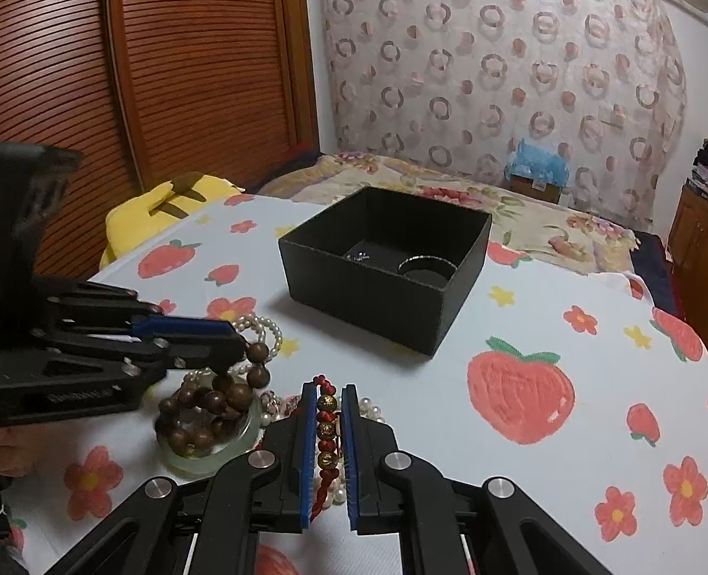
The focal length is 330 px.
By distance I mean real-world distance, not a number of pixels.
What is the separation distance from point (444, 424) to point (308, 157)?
1369 millimetres

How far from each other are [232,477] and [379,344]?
169 mm

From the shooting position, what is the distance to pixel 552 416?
0.170m

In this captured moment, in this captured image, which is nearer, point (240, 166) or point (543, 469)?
point (543, 469)

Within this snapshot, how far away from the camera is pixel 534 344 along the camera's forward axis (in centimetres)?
21.9

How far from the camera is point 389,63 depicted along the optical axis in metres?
1.768

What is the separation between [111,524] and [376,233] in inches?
12.55

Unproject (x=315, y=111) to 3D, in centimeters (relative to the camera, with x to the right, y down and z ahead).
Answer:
(-25.0, -124.4, 209.8)

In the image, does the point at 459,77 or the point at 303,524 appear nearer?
the point at 303,524

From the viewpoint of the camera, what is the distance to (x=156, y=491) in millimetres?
56

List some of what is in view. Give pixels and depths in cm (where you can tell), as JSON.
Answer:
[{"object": "yellow plush", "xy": [164, 209], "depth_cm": 65.7}, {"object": "pale green bangle", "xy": [245, 435]}]

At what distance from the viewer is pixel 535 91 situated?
1461 millimetres

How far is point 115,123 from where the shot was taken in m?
0.669

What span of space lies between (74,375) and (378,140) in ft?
7.616

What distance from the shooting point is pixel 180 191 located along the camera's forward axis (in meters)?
0.684

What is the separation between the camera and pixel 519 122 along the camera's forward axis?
1621mm

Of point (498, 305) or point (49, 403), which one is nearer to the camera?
point (49, 403)

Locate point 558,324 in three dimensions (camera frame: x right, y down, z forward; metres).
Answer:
(0.169, 0.026, 0.234)
